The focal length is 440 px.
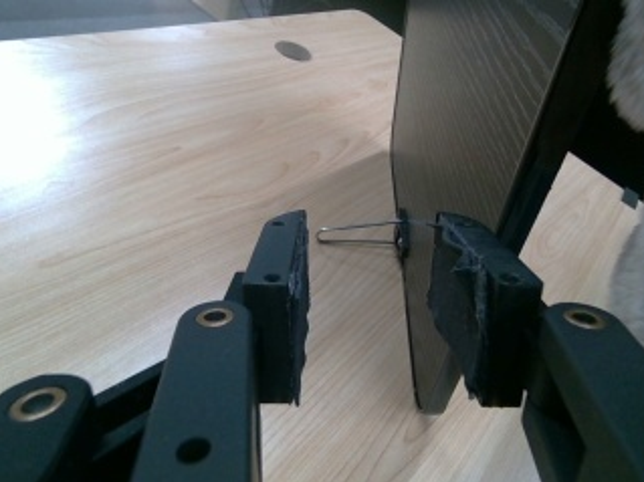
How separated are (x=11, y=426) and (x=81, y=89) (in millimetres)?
404

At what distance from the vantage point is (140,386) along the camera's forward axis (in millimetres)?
69

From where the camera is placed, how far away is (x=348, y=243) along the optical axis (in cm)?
36.0

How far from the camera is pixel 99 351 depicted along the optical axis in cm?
24.3

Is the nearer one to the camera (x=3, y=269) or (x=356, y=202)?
(x=3, y=269)

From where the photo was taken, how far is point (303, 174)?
40.0 centimetres

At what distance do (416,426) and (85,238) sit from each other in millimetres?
244

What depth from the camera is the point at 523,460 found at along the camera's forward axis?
279mm

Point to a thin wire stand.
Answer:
[358, 232]

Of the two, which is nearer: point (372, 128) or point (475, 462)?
point (475, 462)

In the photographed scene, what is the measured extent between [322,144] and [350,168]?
1.58 inches

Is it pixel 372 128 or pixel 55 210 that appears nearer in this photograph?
pixel 55 210

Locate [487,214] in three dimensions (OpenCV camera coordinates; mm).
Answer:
(62, -10, 163)

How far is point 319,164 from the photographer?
41.9 cm

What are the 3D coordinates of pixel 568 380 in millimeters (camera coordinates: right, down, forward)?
(36, 20, 63)

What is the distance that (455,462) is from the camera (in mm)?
264

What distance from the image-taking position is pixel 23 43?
401 mm

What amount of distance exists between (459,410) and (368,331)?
7.8 cm
